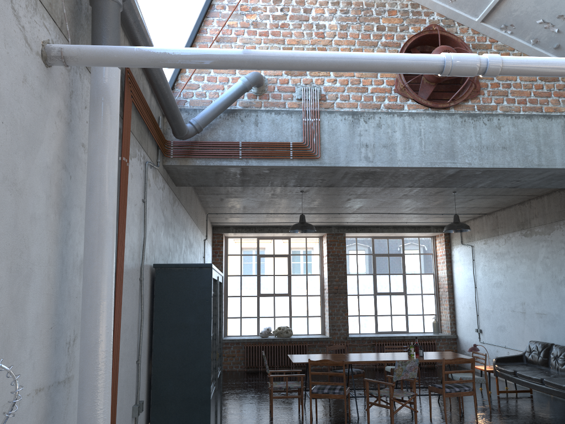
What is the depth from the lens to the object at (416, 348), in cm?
872.8
